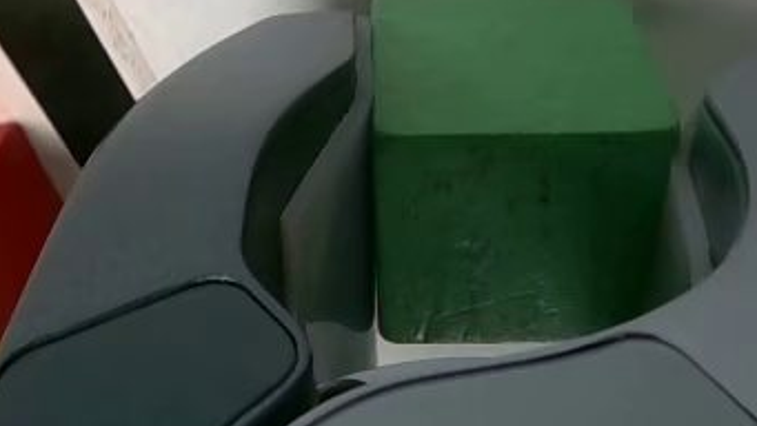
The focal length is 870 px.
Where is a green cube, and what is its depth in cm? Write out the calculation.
Pixel: (518, 158)
Opposite edges: (372, 166), (674, 158)
Size in the image = sqrt((674 - 372)**2 + (166 - 158)**2) = 302 px
Real size ~ 3.5 cm
Depth = focal length * real size / size in the image = 870 * 3.5 / 302 = 10.1 cm
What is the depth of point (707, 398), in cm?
6.1
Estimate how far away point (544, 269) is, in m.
0.110
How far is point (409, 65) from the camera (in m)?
0.115
